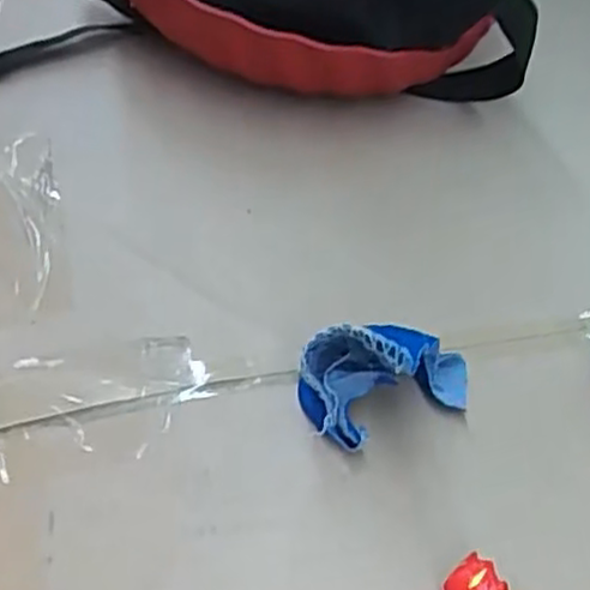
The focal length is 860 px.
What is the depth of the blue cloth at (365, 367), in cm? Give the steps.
Edges: (297, 386), (467, 386)
True span ~ 6.0 cm
Span in the image = 467 - 297 = 170 px
Depth = focal length * true span / span in the image = 860 * 6.0 / 170 = 30.4 cm
